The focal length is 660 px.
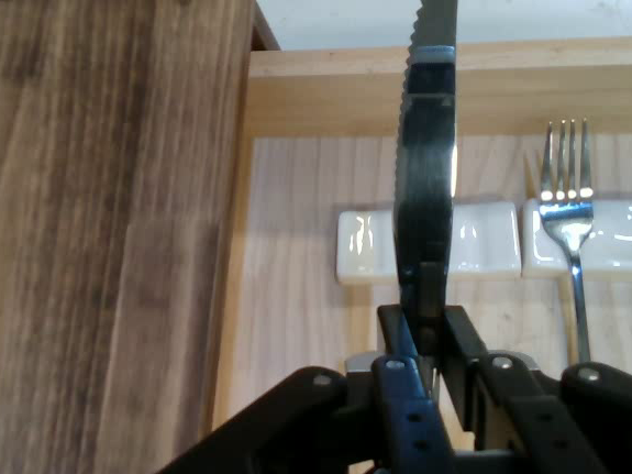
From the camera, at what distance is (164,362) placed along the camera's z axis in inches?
12.11

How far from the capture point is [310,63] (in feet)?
1.143

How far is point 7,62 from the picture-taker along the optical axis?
36.8 centimetres

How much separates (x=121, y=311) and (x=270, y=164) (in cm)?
16.0

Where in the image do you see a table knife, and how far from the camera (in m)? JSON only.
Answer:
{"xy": [427, 184], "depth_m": 0.158}

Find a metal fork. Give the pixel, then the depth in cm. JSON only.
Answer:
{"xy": [570, 218], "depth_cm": 37.2}

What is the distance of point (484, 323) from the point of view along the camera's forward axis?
0.389 meters

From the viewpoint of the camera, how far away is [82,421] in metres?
0.309

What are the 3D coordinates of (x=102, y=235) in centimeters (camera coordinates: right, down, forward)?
(-10.6, -0.1, 33.0)

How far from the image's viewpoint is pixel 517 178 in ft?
1.327

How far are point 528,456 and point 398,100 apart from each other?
0.957 feet

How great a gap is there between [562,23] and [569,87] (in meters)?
0.121

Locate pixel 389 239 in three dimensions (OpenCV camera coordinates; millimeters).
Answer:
(43, 1, 392)

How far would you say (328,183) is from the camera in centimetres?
42.8

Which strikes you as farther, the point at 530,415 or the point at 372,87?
the point at 372,87

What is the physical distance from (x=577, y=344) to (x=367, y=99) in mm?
179

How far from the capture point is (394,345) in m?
0.158

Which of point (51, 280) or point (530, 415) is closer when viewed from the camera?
point (530, 415)
